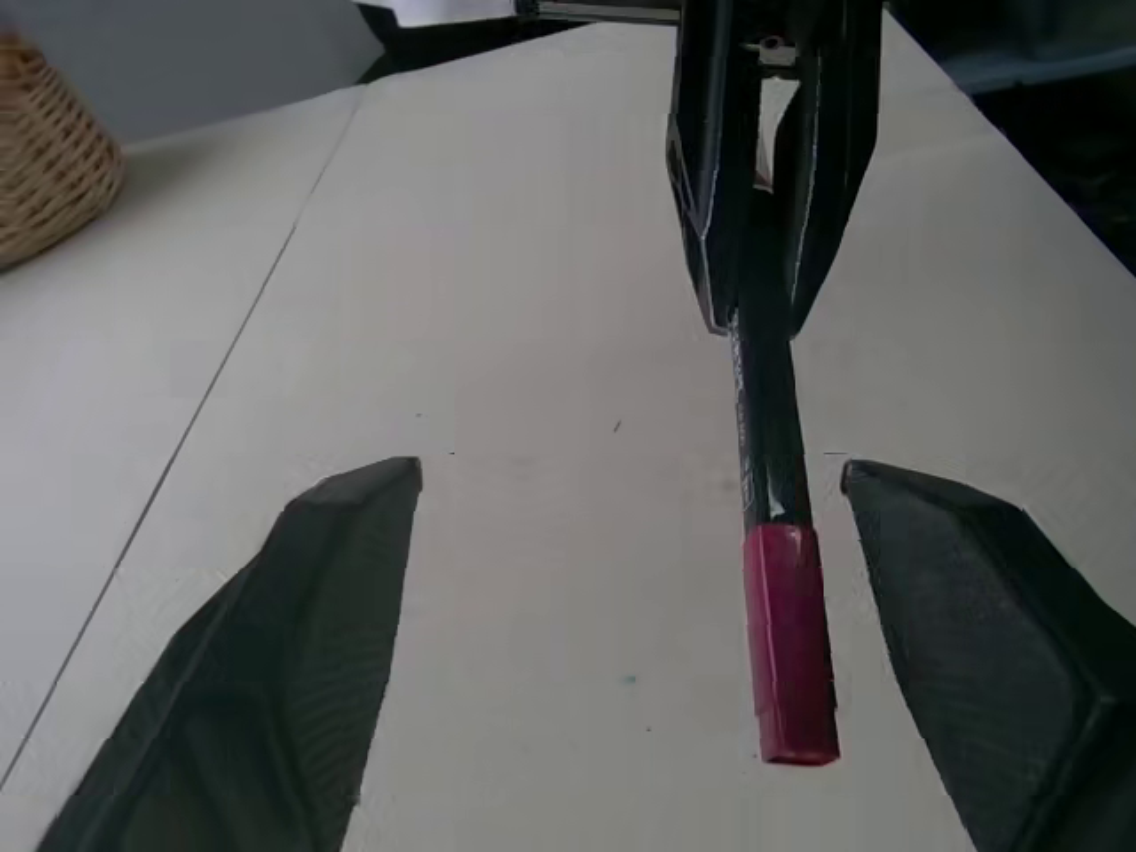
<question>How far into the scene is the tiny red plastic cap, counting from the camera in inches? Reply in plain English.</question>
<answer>Its depth is about 3.8 inches.</answer>
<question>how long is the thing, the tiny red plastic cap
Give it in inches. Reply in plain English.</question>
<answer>About 1.3 inches, I think.</answer>
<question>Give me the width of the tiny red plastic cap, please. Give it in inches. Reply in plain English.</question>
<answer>Somewhere near 0.4 inches.</answer>
